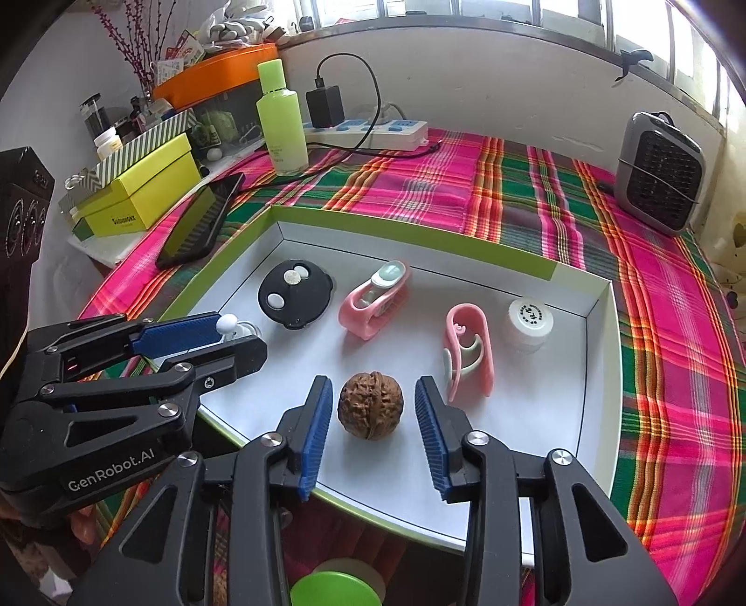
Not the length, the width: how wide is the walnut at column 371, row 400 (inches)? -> around 1.1 inches
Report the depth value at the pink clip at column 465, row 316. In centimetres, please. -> around 14.3 centimetres
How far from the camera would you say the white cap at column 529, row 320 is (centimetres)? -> around 13.1 centimetres
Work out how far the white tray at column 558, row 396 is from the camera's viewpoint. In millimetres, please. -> around 123 millimetres
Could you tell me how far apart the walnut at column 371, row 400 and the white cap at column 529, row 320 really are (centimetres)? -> around 8.9 centimetres
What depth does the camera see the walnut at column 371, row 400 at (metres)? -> around 0.114 metres
